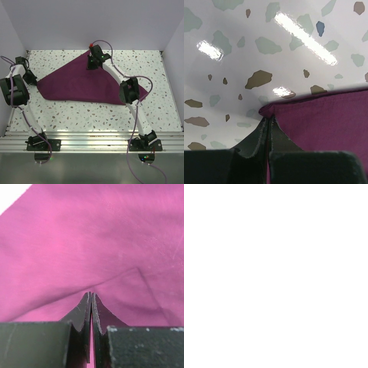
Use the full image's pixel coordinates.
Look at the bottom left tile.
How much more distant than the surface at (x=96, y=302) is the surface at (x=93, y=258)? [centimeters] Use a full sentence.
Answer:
Behind the surface at (x=96, y=302), at a greater camera distance, sits the surface at (x=93, y=258), by 9.6 centimeters.
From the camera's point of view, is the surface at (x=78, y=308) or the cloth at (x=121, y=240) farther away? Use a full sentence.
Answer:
Between the cloth at (x=121, y=240) and the surface at (x=78, y=308), the more distant from the lens is the cloth at (x=121, y=240).
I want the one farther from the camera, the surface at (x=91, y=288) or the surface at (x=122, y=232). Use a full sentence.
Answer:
Between the surface at (x=91, y=288) and the surface at (x=122, y=232), the more distant from the lens is the surface at (x=91, y=288).
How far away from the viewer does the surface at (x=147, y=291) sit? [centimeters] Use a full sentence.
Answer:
The distance between the lens and the surface at (x=147, y=291) is 19.1 centimeters.
